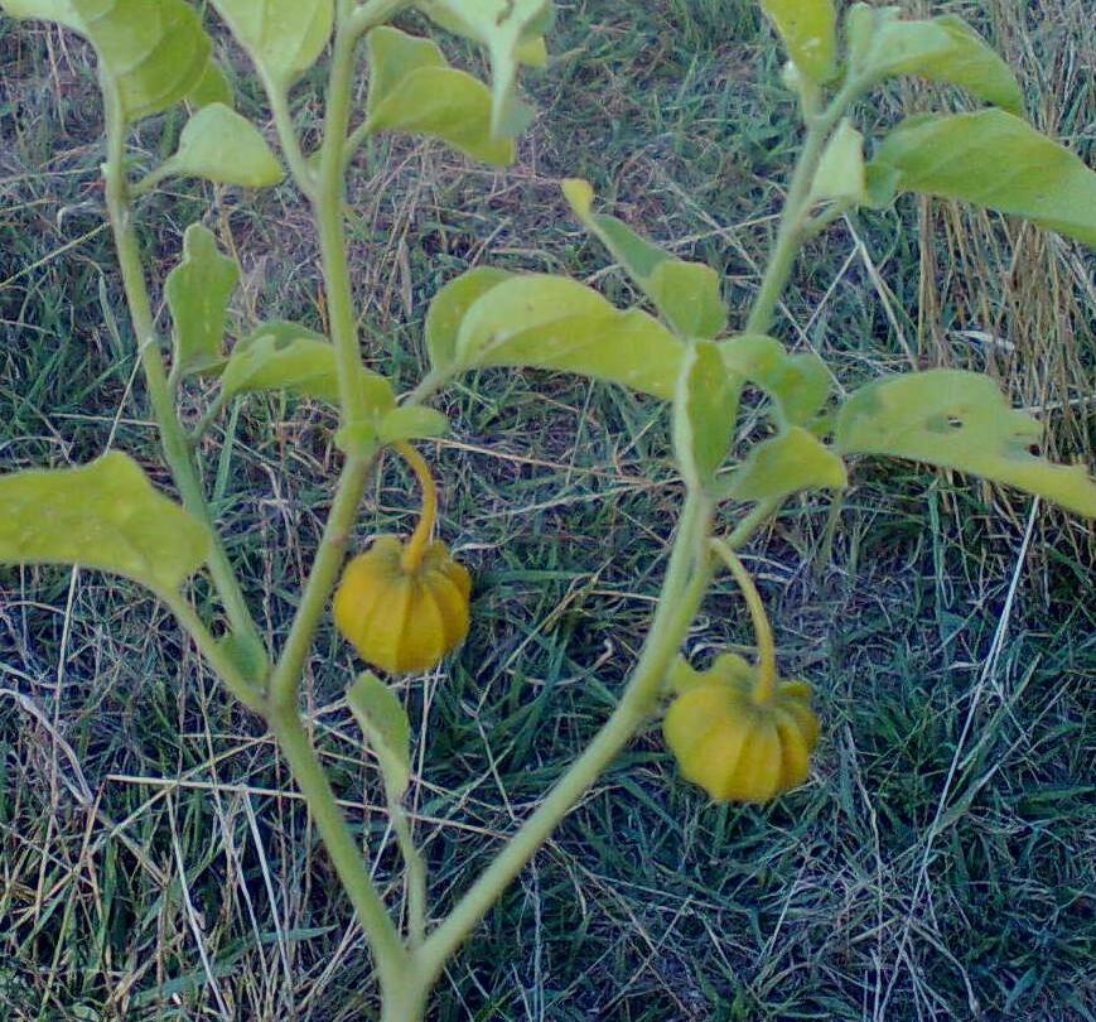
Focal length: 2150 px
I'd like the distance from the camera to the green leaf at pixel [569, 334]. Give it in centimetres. 39.9 centimetres.
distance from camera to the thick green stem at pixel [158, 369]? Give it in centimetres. 45.2 centimetres.
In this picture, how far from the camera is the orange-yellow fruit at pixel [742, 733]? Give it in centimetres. 43.9 centimetres.
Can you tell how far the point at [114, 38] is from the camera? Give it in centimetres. 42.8 centimetres.
